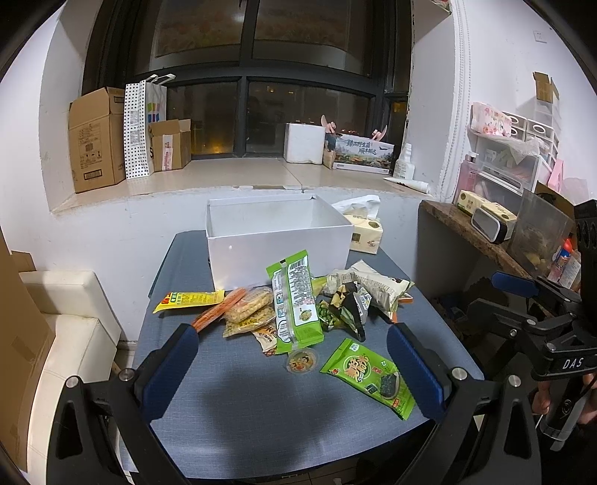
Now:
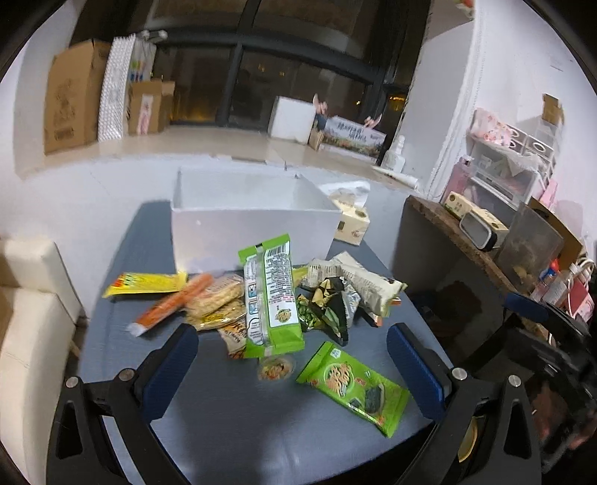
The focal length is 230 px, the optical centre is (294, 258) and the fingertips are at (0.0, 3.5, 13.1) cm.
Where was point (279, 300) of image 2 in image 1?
[301, 303]
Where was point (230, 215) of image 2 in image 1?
[256, 238]
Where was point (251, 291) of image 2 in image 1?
[279, 299]
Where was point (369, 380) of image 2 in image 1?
[385, 369]
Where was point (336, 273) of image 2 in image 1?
[351, 279]
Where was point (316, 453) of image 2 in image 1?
[338, 434]
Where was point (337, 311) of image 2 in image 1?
[351, 309]
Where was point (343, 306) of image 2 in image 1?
[356, 305]
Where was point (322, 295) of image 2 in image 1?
[339, 298]
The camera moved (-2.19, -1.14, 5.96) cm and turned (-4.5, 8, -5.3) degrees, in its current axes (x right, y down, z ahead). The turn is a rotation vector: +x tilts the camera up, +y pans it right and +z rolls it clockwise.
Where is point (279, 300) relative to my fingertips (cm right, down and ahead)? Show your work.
Match in image 1: (301, 303)
Lens distortion: small
With the camera's turn undone = (301, 303) rotated by (4.5, -8, 5.3) degrees = (266, 284)
Parallax in y = 284 − 300 = -16 px
Pixels from centre = 284 − 258 = 26 px
Depth = (focal length × move down − pixels from centre × move ahead) ÷ parallax = (230 × (-1.14) − 26 × 5.96) ÷ (-16) = (-262.2 − 154.96) ÷ (-16) = -417.16 ÷ (-16) = 26.1 cm
Right of the camera = (x − centre x) × depth ÷ focal length = (279 − 294) × 26.1 ÷ 230 = -1.7 cm
Down from the camera = (y − centre y) × depth ÷ focal length = (300 − 258) × 26.1 ÷ 230 = 4.8 cm
From the fingertips = (right, down, depth) − fingertips = (-1.7, 4.8, 26.1) − (0.0, 3.5, 13.1) = (-1.7, 1.3, 13.0) cm
Between the fingers? no
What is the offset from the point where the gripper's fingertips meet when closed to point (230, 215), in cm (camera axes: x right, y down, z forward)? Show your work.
Match in image 1: (256, 238)
Lens distortion: small
With the camera's turn undone = (256, 238) rotated by (4.5, -8, 5.3) degrees = (224, 214)
Parallax in x = 224 − 230 = -6 px, too small to triangulate
Estimated depth ≈ 31.5 cm
Right of the camera ≈ -9.2 cm
Down from the camera ≈ -6.1 cm
From the fingertips = (right, down, depth) − fingertips = (-9.2, -6.1, 31.5) − (0.0, 3.5, 13.1) = (-9.2, -9.6, 18.4) cm
Between the fingers? no
